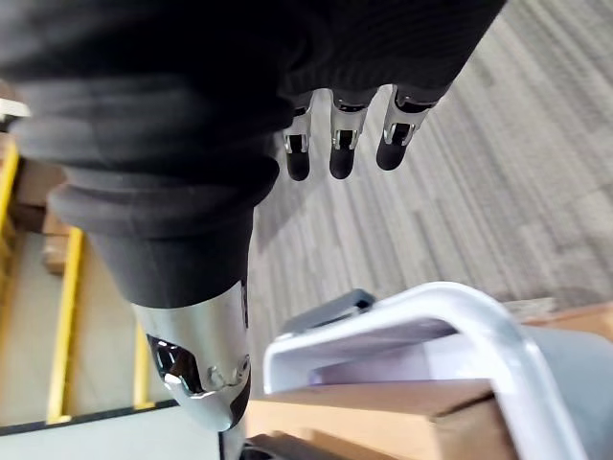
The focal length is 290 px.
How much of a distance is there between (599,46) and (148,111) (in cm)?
78.2

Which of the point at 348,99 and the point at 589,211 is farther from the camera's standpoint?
the point at 589,211

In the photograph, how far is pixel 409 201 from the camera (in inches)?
32.02

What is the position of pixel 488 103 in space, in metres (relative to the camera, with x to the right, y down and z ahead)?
(0.424, -0.309, 0.648)

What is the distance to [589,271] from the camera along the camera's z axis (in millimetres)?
500

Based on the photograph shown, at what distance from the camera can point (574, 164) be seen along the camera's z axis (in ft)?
1.71

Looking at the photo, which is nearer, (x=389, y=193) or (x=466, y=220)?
(x=466, y=220)

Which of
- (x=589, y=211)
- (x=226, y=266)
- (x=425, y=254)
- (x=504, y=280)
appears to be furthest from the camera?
(x=425, y=254)

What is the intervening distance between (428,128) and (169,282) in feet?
2.80

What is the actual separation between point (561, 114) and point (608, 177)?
0.479ft

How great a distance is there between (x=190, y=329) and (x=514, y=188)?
725 mm

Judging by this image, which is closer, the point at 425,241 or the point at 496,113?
the point at 496,113

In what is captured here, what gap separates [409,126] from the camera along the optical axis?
0.461ft

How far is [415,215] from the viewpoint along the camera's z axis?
0.80 m

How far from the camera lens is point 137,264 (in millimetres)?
57

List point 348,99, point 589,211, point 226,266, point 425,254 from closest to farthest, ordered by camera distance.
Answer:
point 226,266 < point 348,99 < point 589,211 < point 425,254

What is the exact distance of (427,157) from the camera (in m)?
0.77

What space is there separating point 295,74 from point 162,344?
0.227ft

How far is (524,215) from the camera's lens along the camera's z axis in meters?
0.58

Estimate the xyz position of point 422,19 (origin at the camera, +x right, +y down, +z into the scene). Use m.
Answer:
(0.026, -0.047, 0.061)

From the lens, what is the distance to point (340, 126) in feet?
0.49

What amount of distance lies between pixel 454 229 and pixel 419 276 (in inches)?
6.19

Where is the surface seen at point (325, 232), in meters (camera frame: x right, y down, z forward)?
(0.101, -0.032, 1.123)
